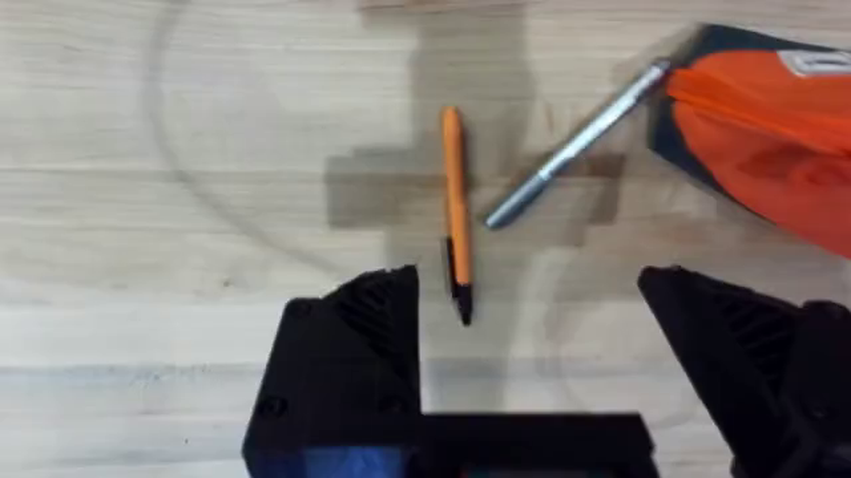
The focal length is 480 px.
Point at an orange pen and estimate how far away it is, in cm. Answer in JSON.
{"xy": [459, 258], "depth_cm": 31.6}
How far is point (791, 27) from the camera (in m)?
0.288
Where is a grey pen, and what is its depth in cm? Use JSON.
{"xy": [524, 194], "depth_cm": 30.3}
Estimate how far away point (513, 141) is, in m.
0.301
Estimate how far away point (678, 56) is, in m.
0.289
